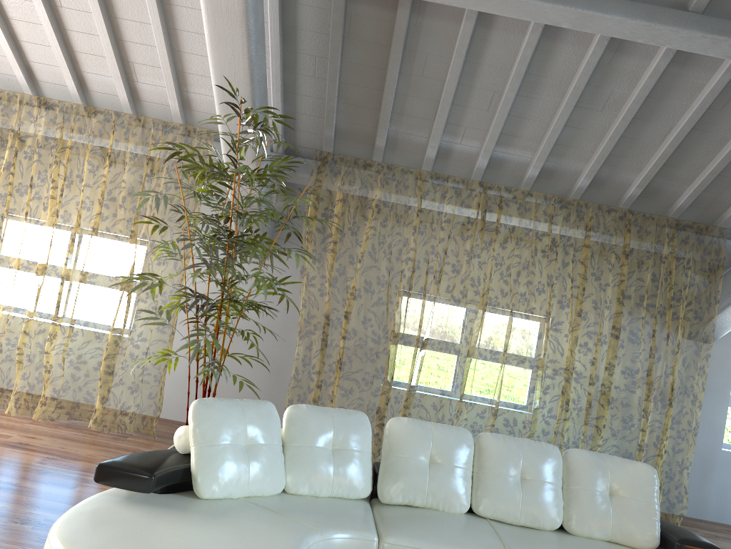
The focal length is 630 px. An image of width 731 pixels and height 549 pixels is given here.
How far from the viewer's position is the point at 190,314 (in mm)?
6007

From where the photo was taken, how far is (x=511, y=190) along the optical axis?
433 inches

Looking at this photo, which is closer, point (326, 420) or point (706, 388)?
point (326, 420)

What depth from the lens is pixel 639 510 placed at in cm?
320

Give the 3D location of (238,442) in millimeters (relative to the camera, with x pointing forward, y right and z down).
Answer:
(2870, -575, 762)

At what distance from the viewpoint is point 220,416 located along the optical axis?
2.86 metres

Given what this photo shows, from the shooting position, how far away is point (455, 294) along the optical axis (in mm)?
10884

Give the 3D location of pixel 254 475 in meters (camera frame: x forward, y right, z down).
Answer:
(2.85, -0.50, 0.90)

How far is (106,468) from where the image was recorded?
2.53m

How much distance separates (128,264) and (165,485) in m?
16.9

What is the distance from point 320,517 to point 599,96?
11.3 ft

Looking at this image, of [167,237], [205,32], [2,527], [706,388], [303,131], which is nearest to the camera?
[2,527]

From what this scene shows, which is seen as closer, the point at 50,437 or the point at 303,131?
the point at 50,437

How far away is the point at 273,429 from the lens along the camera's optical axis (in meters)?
3.02

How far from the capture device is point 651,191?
5.24 meters

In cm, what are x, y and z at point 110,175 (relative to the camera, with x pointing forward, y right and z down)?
(1292, -521, -202)

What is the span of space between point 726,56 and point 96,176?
1088 cm

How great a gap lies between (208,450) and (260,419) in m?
0.31

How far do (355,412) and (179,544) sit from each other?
130 cm

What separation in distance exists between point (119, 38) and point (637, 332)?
887 centimetres

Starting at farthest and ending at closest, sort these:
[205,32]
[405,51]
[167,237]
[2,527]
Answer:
[167,237]
[405,51]
[205,32]
[2,527]

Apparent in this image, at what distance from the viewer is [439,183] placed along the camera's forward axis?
1131cm
